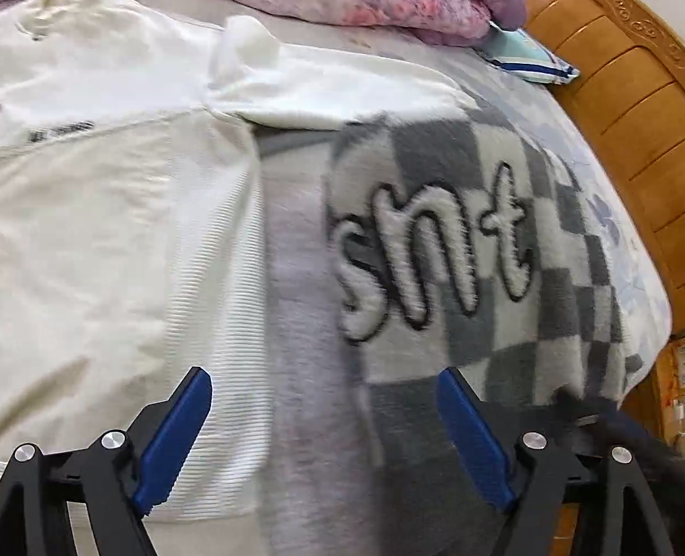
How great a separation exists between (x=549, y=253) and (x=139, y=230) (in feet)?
0.84

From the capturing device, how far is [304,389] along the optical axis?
0.19m

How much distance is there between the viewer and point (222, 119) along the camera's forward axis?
224 millimetres

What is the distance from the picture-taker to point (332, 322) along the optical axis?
0.20 metres

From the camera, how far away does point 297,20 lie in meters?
0.41

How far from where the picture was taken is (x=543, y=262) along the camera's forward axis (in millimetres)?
203

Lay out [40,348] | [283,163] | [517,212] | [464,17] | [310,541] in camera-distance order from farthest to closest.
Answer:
[464,17] → [283,163] → [517,212] → [310,541] → [40,348]

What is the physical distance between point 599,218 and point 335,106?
2.036 feet

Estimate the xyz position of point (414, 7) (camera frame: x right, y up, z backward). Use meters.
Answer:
(0.144, 0.503, -0.479)

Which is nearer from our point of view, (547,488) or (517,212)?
(547,488)

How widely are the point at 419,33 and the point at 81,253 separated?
0.72 m

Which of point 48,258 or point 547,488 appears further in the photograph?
point 48,258

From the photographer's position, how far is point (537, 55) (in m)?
0.74

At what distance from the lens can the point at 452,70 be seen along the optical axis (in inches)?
22.18

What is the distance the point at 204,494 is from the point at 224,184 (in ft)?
0.58

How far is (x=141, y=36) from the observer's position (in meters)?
0.23

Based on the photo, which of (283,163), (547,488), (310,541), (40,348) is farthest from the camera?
(283,163)

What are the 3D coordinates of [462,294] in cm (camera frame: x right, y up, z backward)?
(6.6, -0.9, -17.8)

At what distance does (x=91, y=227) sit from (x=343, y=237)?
0.469 ft

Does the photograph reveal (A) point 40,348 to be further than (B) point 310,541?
No

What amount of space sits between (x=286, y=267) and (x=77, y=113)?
19.8 centimetres

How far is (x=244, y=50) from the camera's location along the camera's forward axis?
0.27 m

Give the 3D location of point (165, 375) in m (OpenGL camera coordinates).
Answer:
(-0.082, -0.046, -0.140)
